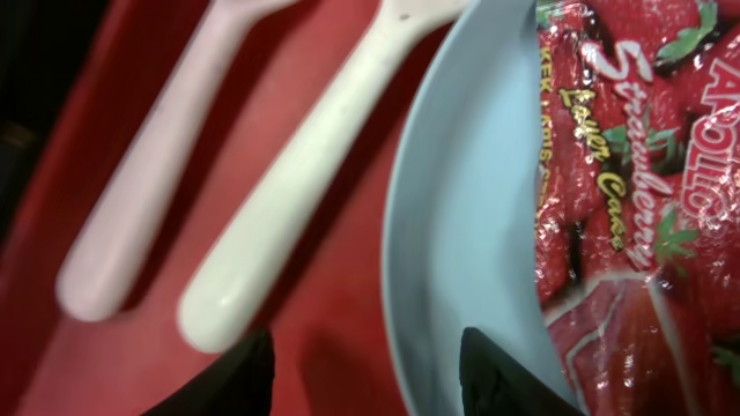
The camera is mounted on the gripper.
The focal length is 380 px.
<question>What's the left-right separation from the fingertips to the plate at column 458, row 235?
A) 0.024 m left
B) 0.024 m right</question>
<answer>B</answer>
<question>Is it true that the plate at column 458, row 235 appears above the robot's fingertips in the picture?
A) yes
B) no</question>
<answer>A</answer>
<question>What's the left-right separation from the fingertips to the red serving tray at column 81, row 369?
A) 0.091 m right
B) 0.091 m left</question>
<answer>B</answer>
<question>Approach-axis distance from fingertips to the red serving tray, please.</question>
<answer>0.014 m</answer>
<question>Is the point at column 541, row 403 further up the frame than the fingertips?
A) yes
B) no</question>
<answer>B</answer>
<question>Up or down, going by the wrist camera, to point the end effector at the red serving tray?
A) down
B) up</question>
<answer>A</answer>
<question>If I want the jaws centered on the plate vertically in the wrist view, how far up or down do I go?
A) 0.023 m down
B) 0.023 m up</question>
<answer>B</answer>
